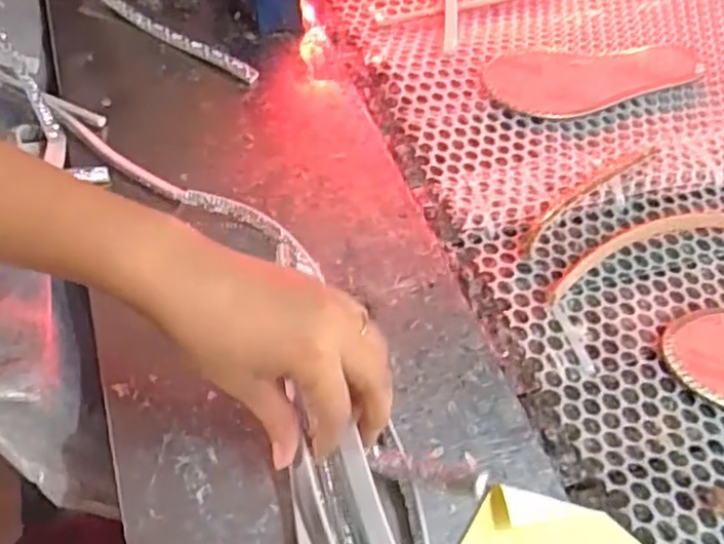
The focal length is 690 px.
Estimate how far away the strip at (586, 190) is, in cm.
55.8
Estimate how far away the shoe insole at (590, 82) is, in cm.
64.3
